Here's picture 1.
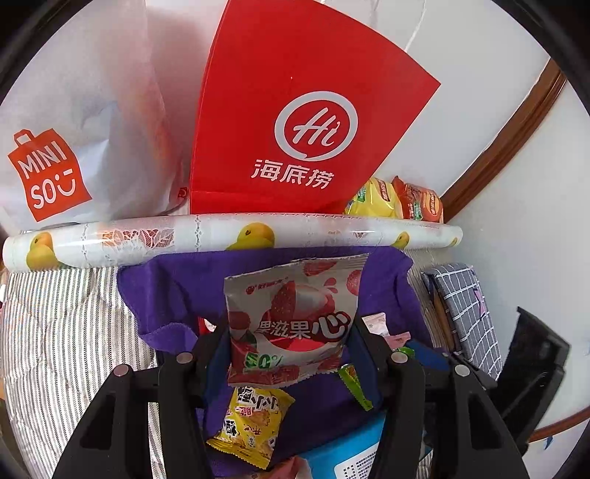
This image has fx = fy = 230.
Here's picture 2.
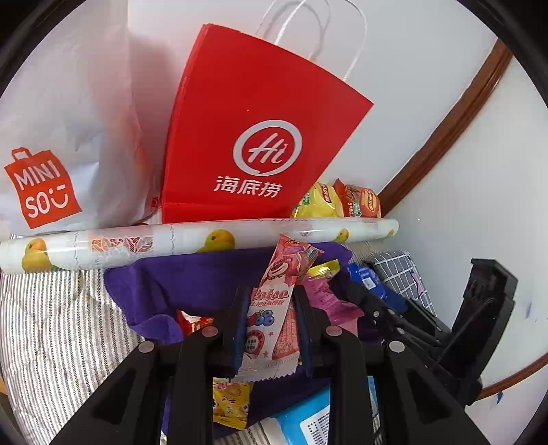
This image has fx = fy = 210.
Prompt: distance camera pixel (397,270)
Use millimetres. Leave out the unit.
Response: 450

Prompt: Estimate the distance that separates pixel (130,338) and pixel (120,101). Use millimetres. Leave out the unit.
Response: 248

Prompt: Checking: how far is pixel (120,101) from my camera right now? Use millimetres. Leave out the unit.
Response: 126

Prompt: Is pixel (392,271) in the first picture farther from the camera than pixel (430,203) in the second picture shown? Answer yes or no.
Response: no

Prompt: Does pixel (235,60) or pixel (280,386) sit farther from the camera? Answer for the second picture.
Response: pixel (280,386)

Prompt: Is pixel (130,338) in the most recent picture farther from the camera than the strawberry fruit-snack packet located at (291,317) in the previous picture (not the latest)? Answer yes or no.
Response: yes

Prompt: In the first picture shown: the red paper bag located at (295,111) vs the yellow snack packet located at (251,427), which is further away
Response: red paper bag

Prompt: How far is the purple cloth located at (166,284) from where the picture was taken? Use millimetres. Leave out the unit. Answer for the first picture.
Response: 192

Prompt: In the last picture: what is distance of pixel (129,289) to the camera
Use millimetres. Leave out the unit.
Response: 191

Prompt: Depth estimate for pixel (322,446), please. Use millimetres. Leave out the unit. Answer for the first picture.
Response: 141

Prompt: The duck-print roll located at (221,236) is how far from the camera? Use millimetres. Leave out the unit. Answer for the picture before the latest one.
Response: 213

